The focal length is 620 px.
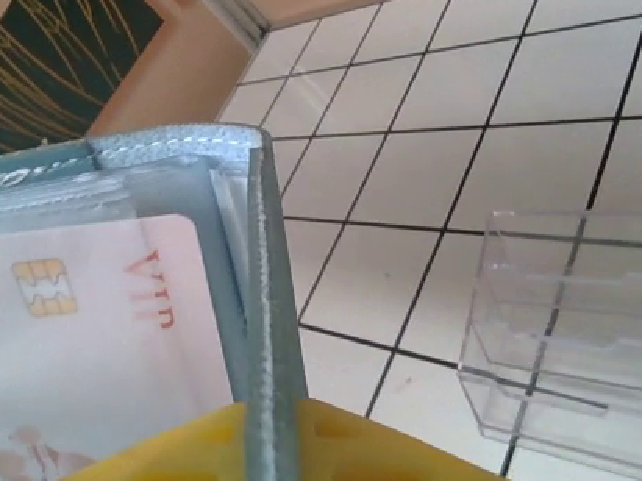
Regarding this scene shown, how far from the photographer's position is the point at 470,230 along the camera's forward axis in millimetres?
466

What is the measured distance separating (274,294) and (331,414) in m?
0.02

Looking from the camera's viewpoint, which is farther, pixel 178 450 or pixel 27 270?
pixel 27 270

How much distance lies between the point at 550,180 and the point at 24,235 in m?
0.41

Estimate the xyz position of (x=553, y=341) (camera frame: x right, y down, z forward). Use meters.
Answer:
(0.137, 0.059, 0.384)

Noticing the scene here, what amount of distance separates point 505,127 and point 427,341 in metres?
0.19

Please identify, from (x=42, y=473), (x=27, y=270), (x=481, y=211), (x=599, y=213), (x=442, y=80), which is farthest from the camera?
(x=442, y=80)

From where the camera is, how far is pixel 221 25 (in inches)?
35.04

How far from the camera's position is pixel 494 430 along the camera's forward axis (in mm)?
377

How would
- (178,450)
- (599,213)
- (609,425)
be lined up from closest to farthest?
(178,450)
(609,425)
(599,213)

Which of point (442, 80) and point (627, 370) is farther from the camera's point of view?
point (442, 80)

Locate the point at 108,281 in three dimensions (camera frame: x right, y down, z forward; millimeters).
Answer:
(-37, 7, 106)

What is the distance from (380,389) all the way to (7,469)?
0.33 m

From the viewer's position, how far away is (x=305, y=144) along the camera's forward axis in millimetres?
653

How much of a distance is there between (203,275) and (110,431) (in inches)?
1.50

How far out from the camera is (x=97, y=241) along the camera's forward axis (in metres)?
0.10

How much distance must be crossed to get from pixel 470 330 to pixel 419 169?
0.16 meters

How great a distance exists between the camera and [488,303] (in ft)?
1.39

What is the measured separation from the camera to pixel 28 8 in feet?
2.26

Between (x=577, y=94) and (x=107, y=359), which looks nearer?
(x=107, y=359)

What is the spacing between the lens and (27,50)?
0.69m

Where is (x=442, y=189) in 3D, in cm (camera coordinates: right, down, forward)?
(9.6, -4.1, 50.3)

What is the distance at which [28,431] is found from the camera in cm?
11.9
